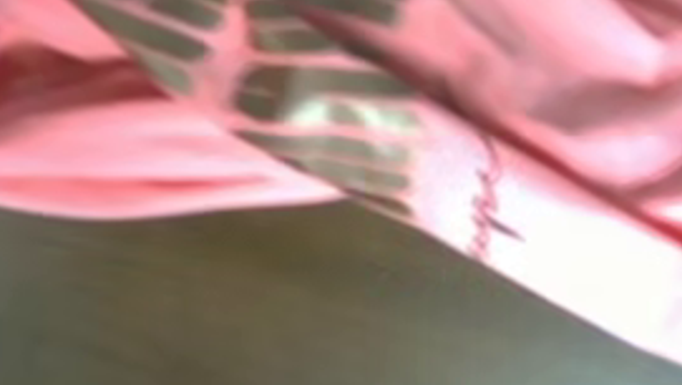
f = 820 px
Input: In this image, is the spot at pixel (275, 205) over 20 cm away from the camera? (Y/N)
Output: Y
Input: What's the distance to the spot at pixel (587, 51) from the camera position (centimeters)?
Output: ~30.1 cm
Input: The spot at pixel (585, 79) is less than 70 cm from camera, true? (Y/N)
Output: Y
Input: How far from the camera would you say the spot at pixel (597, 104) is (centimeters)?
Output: ~29.5 cm
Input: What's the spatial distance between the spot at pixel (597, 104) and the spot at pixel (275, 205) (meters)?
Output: ~0.129 m
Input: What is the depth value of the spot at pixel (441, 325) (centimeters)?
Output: ~32.7 cm
